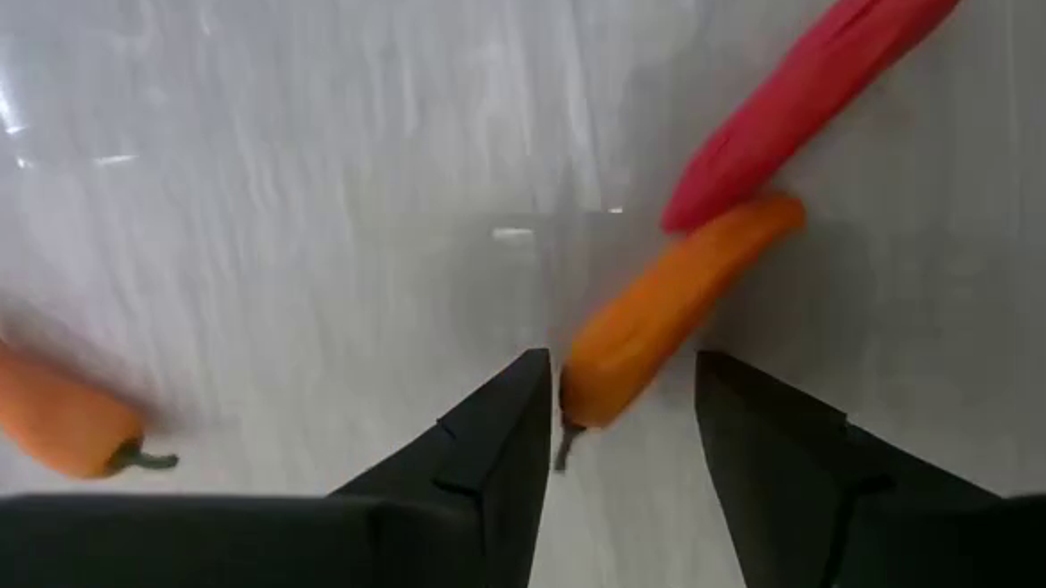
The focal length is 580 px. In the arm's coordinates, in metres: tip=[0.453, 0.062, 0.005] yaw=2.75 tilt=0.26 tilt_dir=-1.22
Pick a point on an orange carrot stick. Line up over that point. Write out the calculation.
Orange carrot stick: at (666, 306)
Spot straight below the gripper: (630, 383)
Gap right in the image ≈ 0.007 m
Gap up in the image ≈ 0.018 m
Image right, in the arm's axes = (cos(yaw), sin(yaw)) = (cos(2.75), sin(2.75)) = (-0.924, 0.382)
Image up, in the arm's axes = (-sin(yaw), cos(yaw)) = (-0.382, -0.924)
Move = gap right · image right + gap up · image up = 0.007 · (-0.924, 0.382) + 0.018 · (-0.382, -0.924) = (-0.013, -0.014) m
Target = tip + move = (0.453, 0.062) + (-0.013, -0.014) = (0.440, 0.048) m
Distance to move = √((-0.013)² + (-0.014)²) = 0.019 m
Lined up already (within 0.02 m)? 0.019 < 0.02, so yes
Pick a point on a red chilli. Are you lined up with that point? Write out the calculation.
Red chilli: at (814, 86)
Spot straight below the gripper: (630, 383)
Gap right in the image ≈ 0.027 m
Gap up in the image ≈ 0.051 m
Image right, in the arm's axes = (cos(yaw), sin(yaw)) = (cos(2.75), sin(2.75)) = (-0.924, 0.382)
Image up, in the arm's axes = (-sin(yaw), cos(yaw)) = (-0.382, -0.924)
Move = gap right · image right + gap up · image up = 0.027 · (-0.924, 0.382) + 0.051 · (-0.382, -0.924) = (-0.044, -0.037) m
Target = tip + move = (0.453, 0.062) + (-0.044, -0.037) = (0.409, 0.025) m
Distance to move = √((-0.044)² + (-0.037)²) = 0.057 m
Lined up (within 0.02 m)? 0.057 ≥ 0.02, so no
